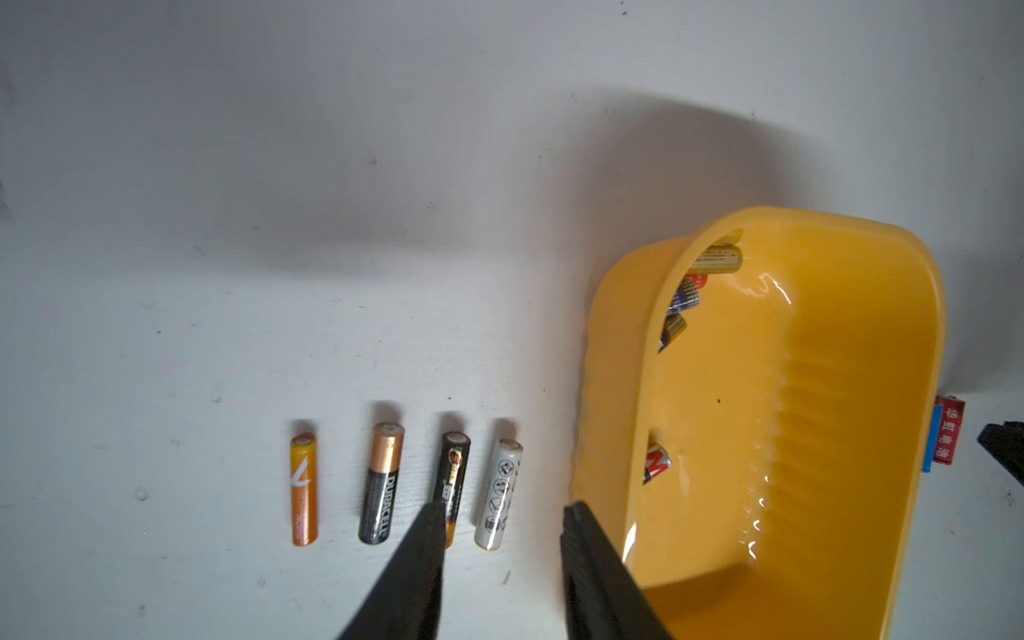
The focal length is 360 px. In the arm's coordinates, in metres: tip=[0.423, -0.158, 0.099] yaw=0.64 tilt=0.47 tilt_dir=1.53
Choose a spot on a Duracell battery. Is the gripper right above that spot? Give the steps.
Duracell battery: pixel (382, 487)
Spot straight below the gripper: (455, 406)
Gap right in the image ~ -0.035 m
Gap up in the image ~ -0.027 m
Image right, in the arm's axes = (cos(yaw), sin(yaw)) = (cos(0.64), sin(0.64)) = (0.802, 0.597)
Image up, in the arm's axes = (-sin(yaw), cos(yaw)) = (-0.597, 0.802)
Move = gap right * image right + gap up * image up = -0.035 * (0.802, 0.597) + (-0.027) * (-0.597, 0.802) = (-0.012, -0.043) m
Goal = tip + move = (0.423, -0.158) + (-0.012, -0.043) = (0.411, -0.201) m
Length of the move = sqrt((-0.012)**2 + (-0.043)**2) = 0.045 m
Lined up (within 0.02 m)? 0.045 >= 0.02, so no
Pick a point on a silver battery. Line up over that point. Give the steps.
Silver battery: pixel (499, 494)
Spot straight below the gripper: (455, 406)
Gap right in the image ~ 0.018 m
Gap up in the image ~ -0.038 m
Image right, in the arm's axes = (cos(yaw), sin(yaw)) = (cos(0.64), sin(0.64)) = (0.802, 0.597)
Image up, in the arm's axes = (-sin(yaw), cos(yaw)) = (-0.597, 0.802)
Move = gap right * image right + gap up * image up = 0.018 * (0.802, 0.597) + (-0.038) * (-0.597, 0.802) = (0.037, -0.020) m
Goal = tip + move = (0.423, -0.158) + (0.037, -0.020) = (0.460, -0.178) m
Length of the move = sqrt(0.037**2 + (-0.020)**2) = 0.042 m
Lined up already (within 0.02 m)? 0.042 >= 0.02, so no
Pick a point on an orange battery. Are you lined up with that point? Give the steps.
Orange battery: pixel (303, 487)
Spot straight below the gripper: (455, 406)
Gap right in the image ~ -0.066 m
Gap up in the image ~ -0.023 m
Image right, in the arm's axes = (cos(yaw), sin(yaw)) = (cos(0.64), sin(0.64)) = (0.802, 0.597)
Image up, in the arm's axes = (-sin(yaw), cos(yaw)) = (-0.597, 0.802)
Move = gap right * image right + gap up * image up = -0.066 * (0.802, 0.597) + (-0.023) * (-0.597, 0.802) = (-0.039, -0.058) m
Goal = tip + move = (0.423, -0.158) + (-0.039, -0.058) = (0.384, -0.216) m
Length of the move = sqrt((-0.039)**2 + (-0.058)**2) = 0.070 m
Lined up (within 0.02 m)? 0.070 >= 0.02, so no
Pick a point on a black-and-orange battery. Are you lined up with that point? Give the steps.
Black-and-orange battery: pixel (454, 476)
Spot straight below the gripper: (455, 406)
Gap right in the image ~ -0.003 m
Gap up in the image ~ -0.026 m
Image right, in the arm's axes = (cos(yaw), sin(yaw)) = (cos(0.64), sin(0.64)) = (0.802, 0.597)
Image up, in the arm's axes = (-sin(yaw), cos(yaw)) = (-0.597, 0.802)
Move = gap right * image right + gap up * image up = -0.003 * (0.802, 0.597) + (-0.026) * (-0.597, 0.802) = (0.013, -0.023) m
Goal = tip + move = (0.423, -0.158) + (0.013, -0.023) = (0.436, -0.181) m
Length of the move = sqrt(0.013**2 + (-0.023)**2) = 0.026 m
Lined up (within 0.02 m)? 0.026 >= 0.02, so no
